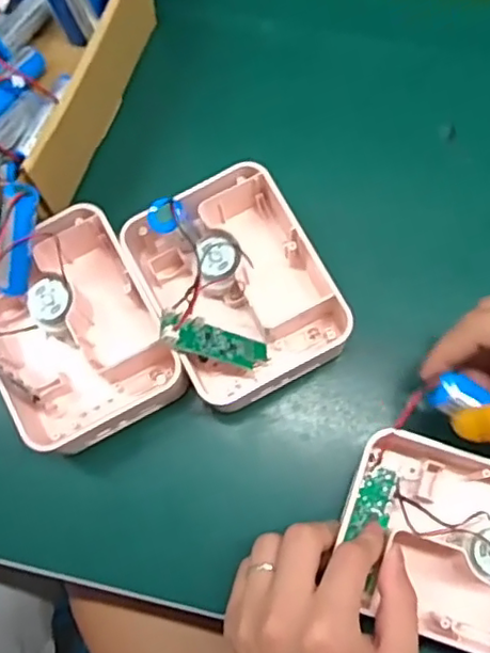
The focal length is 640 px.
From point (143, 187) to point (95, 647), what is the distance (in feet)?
1.188

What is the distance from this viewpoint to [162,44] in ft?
1.542

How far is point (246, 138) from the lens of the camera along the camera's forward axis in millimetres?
461

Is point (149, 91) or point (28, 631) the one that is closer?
point (149, 91)

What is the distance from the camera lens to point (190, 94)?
0.466 meters

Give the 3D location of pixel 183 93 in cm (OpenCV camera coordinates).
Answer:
(-4.3, -16.2, 46.5)

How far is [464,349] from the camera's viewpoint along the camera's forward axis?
0.312m

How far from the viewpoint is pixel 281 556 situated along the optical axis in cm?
32.5

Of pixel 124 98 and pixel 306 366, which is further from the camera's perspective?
pixel 124 98

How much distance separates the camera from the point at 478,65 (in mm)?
457

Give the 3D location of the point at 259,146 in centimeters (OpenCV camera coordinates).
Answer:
(1.1, -12.5, 46.0)

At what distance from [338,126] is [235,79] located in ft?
0.268

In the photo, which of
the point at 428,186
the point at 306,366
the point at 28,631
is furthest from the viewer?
the point at 28,631

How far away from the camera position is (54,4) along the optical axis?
1.446 ft

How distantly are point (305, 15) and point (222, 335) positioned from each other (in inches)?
9.95

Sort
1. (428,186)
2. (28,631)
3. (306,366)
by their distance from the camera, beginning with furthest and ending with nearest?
1. (28,631)
2. (428,186)
3. (306,366)

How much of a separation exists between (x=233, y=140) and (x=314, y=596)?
12.08 inches

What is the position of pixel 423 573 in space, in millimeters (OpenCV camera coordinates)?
(105, 146, 364)

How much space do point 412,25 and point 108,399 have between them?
340mm

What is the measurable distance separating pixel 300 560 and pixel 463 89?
33.6 centimetres

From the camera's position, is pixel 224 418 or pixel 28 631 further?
pixel 28 631

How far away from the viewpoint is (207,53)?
471 mm

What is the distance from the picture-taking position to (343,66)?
0.463m
